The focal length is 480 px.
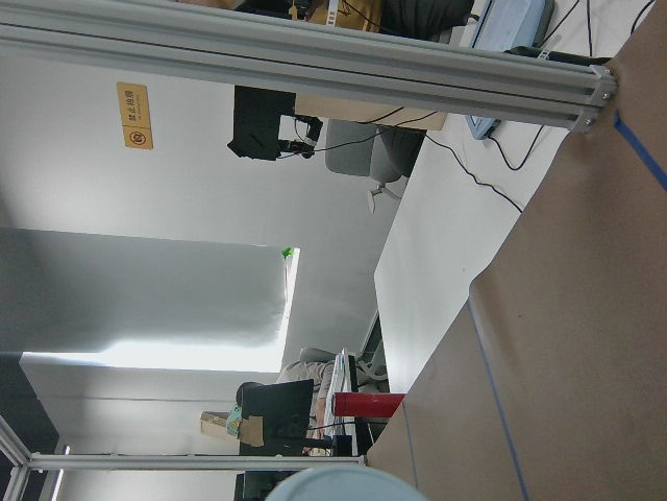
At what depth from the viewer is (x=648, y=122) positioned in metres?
0.470

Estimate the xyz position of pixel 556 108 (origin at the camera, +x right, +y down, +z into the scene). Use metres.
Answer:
(0.240, -0.153, 0.523)

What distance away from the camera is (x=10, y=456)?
122.2 cm

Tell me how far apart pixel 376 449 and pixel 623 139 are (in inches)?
41.41

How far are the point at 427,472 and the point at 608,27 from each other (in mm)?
830

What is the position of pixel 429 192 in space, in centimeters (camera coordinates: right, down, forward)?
(26.4, -15.6, 133.7)

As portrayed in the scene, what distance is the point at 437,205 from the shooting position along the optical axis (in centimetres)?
127.9

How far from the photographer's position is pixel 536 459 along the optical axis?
0.613 metres

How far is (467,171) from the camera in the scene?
3.658 ft

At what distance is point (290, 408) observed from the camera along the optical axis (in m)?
2.205

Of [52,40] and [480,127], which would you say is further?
[480,127]

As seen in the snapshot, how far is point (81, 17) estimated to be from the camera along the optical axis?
16.75 inches

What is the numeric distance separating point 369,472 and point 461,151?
98.9 centimetres

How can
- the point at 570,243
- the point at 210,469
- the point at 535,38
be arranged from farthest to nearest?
the point at 210,469 → the point at 535,38 → the point at 570,243

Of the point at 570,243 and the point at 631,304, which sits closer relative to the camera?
the point at 631,304

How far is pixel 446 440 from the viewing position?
87.8cm

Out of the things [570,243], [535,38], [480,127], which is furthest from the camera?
[480,127]

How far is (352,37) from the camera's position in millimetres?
463

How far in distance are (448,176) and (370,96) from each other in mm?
762

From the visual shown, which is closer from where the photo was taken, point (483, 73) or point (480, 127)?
point (483, 73)

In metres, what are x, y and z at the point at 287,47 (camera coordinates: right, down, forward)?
(-0.046, -0.192, 0.461)

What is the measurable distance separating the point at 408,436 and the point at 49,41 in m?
0.978

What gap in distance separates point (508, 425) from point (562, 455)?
12.1 centimetres
